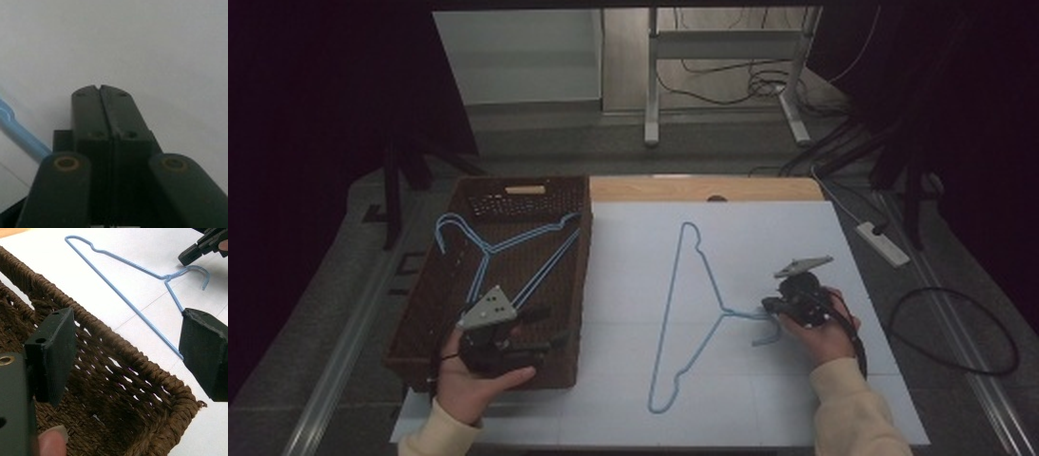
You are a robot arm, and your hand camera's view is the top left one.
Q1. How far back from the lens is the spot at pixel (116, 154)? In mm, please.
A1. roughly 75mm

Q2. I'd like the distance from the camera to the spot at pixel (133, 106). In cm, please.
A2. roughly 9.0cm

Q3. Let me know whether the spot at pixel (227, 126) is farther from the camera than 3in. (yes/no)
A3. yes

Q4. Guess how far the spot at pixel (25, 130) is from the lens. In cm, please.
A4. roughly 11.4cm

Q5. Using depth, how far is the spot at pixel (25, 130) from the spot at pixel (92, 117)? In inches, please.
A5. roughly 1.6in

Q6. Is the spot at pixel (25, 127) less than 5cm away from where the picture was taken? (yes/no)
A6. no

